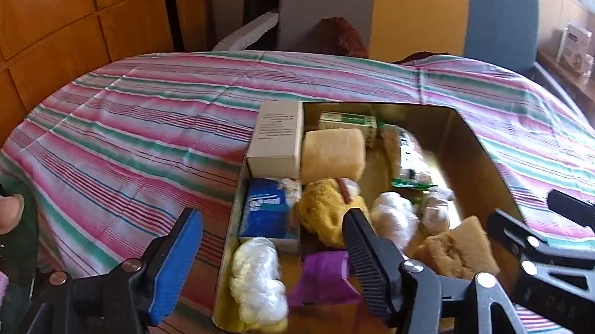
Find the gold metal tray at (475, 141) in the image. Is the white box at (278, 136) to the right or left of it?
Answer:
left
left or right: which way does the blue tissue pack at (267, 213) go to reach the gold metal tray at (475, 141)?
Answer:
right
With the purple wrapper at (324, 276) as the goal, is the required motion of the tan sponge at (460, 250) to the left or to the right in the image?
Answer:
left
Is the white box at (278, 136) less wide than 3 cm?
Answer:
no
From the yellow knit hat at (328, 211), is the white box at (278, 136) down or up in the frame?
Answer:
up
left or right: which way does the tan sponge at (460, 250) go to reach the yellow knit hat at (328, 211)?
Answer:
left
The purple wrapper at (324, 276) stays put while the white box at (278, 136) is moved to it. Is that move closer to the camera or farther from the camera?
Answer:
closer
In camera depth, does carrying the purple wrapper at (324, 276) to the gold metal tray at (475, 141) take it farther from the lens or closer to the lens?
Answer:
farther
